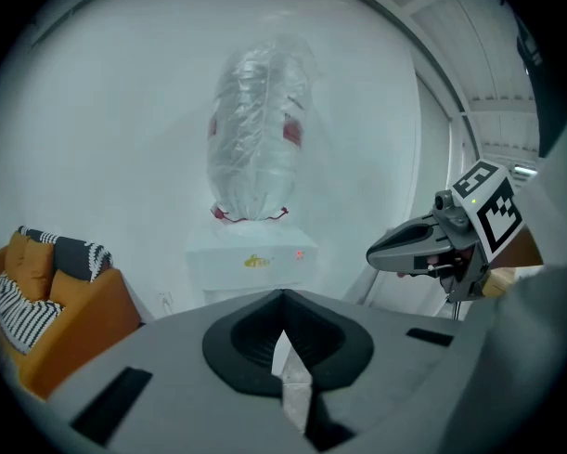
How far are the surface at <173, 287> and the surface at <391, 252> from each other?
82 cm
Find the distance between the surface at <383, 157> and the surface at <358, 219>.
39 cm
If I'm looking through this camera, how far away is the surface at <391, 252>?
14 cm
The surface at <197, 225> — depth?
50 cm
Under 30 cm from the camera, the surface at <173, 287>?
No
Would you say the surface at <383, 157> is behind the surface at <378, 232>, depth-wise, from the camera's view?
No
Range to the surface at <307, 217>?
62 cm
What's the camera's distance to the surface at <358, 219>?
71 cm
